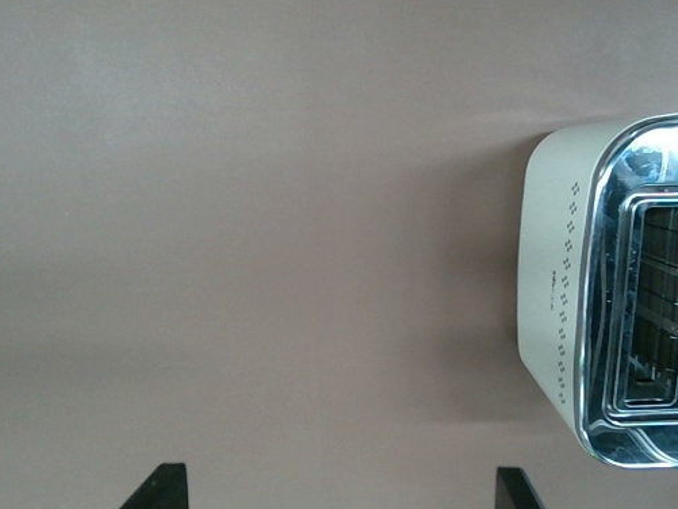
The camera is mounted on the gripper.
Q: Is the toaster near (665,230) left or right of the gripper, and by how much? [cm] Answer in JSON. Count right as positive.
A: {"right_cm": 20.6}
Q: how far ahead of the gripper tips is the toaster along its axis
[cm] Answer in JSON.
A: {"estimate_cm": 19.9}
Q: Measure how far the toaster sits above or below the gripper's centerline in the wrist view. [cm] Answer in JSON. Use signs: + is down.
A: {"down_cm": -7.6}
